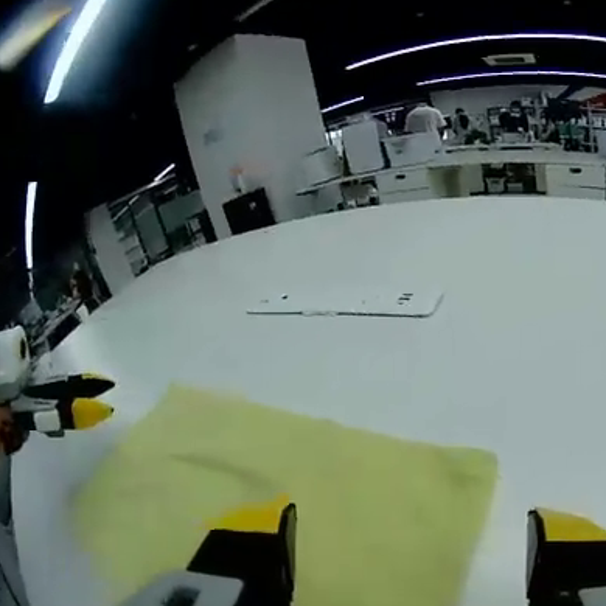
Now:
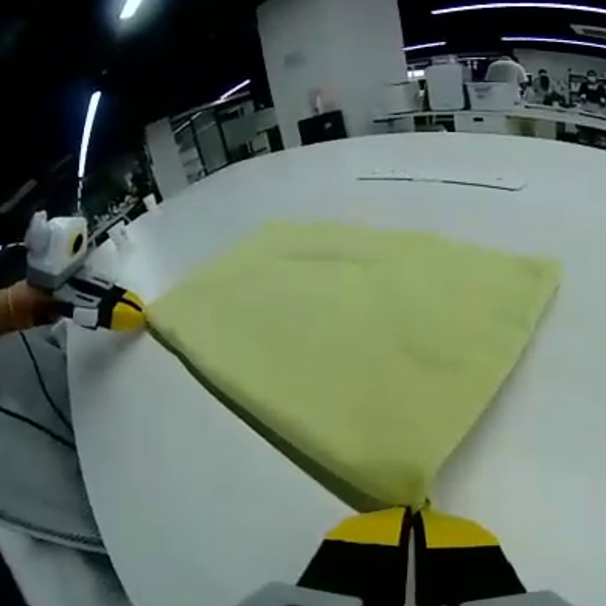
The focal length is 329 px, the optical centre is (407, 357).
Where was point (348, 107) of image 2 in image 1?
[271, 183]
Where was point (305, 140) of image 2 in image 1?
[232, 225]
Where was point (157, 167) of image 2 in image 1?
[101, 256]
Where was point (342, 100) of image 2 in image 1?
[264, 176]
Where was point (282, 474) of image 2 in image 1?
out of view
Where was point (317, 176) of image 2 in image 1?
[214, 303]
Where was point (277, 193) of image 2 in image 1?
[173, 334]
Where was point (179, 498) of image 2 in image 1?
out of view
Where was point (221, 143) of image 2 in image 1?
[160, 227]
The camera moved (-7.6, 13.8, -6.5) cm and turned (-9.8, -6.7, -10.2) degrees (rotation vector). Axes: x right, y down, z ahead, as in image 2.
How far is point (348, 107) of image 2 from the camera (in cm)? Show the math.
Same point in image 1: (271, 183)
Lens distortion: too large to triangulate
Estimated depth ≈ 220.1 cm
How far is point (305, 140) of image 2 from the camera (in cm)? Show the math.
Same point in image 1: (232, 225)
Lens distortion: too large to triangulate
Estimated depth ≈ 231.5 cm
